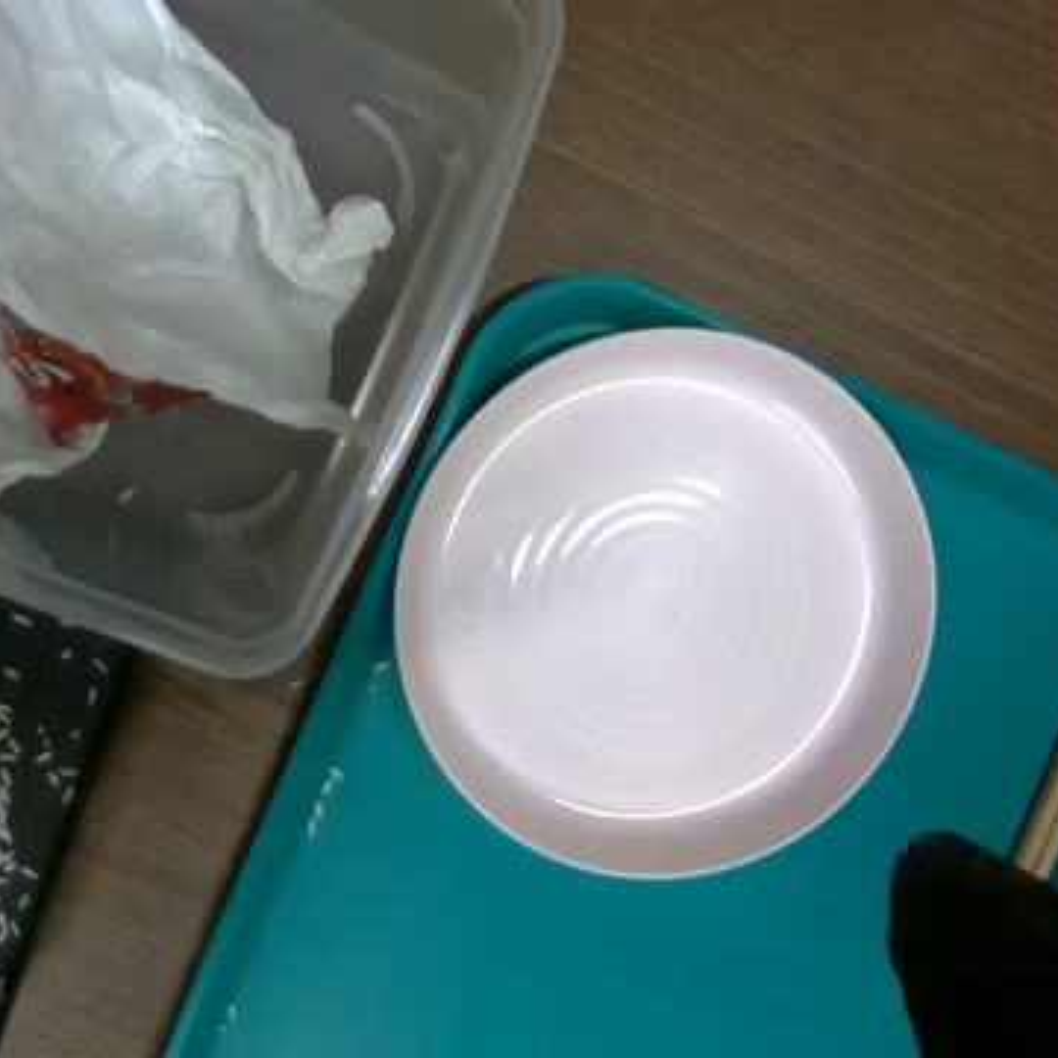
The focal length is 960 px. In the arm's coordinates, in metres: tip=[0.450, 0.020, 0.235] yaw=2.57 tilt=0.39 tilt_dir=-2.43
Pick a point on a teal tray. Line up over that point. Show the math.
Teal tray: at (415, 941)
Spot straight below the gripper: (361, 578)
Offset right in the image ≈ 0.021 m
Offset up in the image ≈ -0.134 m
Image right, in the arm's axes = (cos(yaw), sin(yaw)) = (cos(2.57), sin(2.57)) = (-0.841, 0.541)
Image up, in the arm's axes = (-sin(yaw), cos(yaw)) = (-0.541, -0.841)
Move = offset right × image right + offset up × image up = 0.021 × (-0.841, 0.541) + (-0.134) × (-0.541, -0.841) = (0.055, 0.124) m
Goal = tip + move = (0.450, 0.020) + (0.055, 0.124) = (0.505, 0.144) m
Distance to move = √(0.055² + 0.124²) = 0.136 m
Lined up already (within 0.02 m)? 0.136 ≥ 0.02, so no
